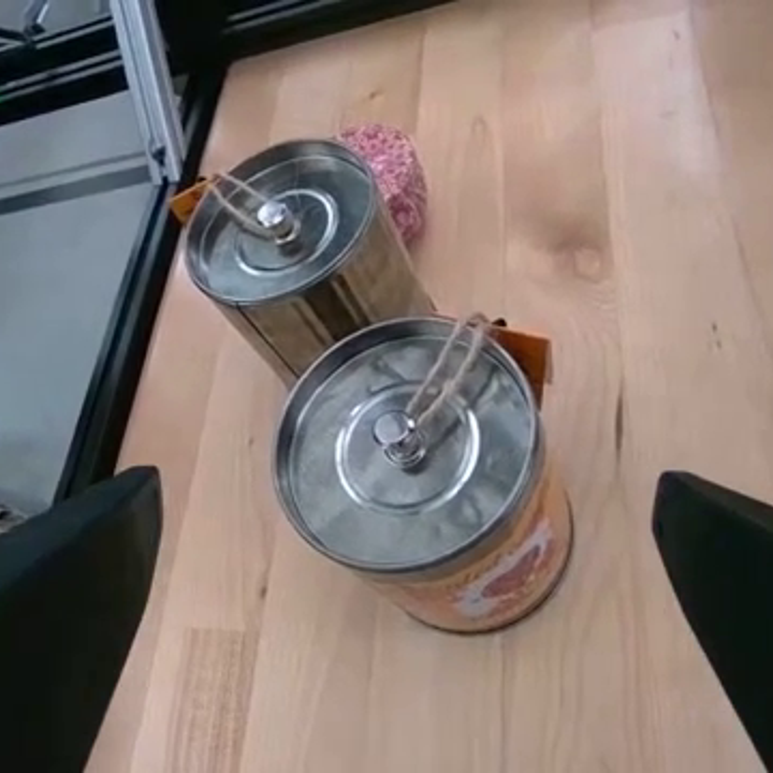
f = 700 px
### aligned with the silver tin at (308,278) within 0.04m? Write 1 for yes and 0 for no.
1

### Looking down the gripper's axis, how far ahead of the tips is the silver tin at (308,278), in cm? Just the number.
13.7

